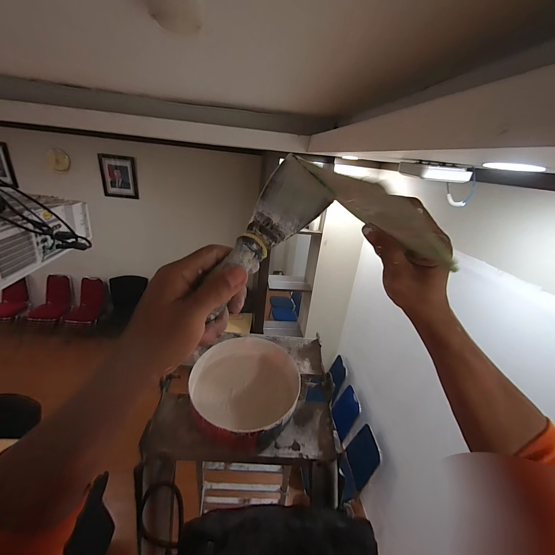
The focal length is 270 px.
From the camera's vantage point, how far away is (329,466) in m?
0.39

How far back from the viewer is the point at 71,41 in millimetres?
866

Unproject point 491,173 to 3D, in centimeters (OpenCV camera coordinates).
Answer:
(84.0, -41.0, 106.2)

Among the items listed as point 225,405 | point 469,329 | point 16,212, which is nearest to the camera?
point 225,405

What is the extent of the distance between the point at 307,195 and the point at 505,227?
1384 millimetres

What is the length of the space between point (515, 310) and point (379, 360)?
56.70 inches

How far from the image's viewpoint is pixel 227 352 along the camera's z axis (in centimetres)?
49.6

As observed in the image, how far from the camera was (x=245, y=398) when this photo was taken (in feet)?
1.45

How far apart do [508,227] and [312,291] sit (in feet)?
6.25

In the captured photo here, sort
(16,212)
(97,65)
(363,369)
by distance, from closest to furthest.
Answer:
(16,212), (97,65), (363,369)

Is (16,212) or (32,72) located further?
(32,72)

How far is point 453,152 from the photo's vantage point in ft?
3.56

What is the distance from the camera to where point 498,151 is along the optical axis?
37.53 inches

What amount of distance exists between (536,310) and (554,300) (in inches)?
3.23

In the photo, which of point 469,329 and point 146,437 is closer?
point 146,437

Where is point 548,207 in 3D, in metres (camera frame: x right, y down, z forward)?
(1.023, -0.266, 1.020)

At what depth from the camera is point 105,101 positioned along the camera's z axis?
107.8 cm

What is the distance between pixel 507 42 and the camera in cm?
58.9

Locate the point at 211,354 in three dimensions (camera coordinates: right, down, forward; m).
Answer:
(-0.118, 0.139, 0.484)

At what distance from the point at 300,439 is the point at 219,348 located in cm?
20.1

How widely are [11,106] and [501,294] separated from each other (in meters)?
1.93

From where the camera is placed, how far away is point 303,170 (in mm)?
256
